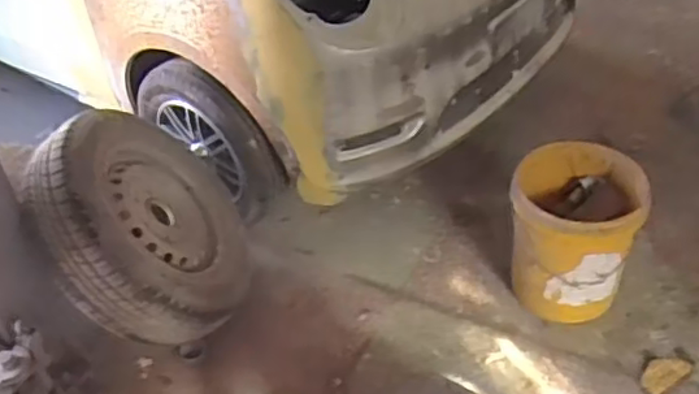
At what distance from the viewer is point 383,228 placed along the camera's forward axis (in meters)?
2.188

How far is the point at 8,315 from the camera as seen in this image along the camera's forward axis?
1.709 m

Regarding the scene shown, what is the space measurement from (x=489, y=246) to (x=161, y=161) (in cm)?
99.1

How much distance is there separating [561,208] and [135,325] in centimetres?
111.4

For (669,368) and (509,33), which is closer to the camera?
(669,368)

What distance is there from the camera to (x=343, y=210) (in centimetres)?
225.2

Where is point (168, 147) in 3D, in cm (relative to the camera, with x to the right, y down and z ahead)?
(-50.1, -13.6, 202.0)

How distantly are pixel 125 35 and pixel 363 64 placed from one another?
71.9 cm

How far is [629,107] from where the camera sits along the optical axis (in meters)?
2.643

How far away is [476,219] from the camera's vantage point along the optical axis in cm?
228.6

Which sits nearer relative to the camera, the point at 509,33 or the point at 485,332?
the point at 485,332

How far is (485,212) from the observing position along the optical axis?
230.1 cm

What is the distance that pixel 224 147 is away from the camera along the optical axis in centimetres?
208.4

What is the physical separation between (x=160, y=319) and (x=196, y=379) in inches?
11.21

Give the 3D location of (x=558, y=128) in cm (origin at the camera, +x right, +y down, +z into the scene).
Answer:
(71.5, -23.6, 257.0)

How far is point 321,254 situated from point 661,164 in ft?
3.806

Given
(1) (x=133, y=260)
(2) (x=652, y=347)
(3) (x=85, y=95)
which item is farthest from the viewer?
(3) (x=85, y=95)

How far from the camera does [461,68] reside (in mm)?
1985

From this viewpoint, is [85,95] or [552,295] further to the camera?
[85,95]

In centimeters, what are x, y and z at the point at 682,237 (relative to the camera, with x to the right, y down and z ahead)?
(98.9, 12.0, 223.3)

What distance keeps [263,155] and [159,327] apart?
58.9 cm

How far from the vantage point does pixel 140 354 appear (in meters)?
1.953

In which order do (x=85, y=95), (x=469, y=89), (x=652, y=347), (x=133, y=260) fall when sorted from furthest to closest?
(x=85, y=95)
(x=469, y=89)
(x=652, y=347)
(x=133, y=260)
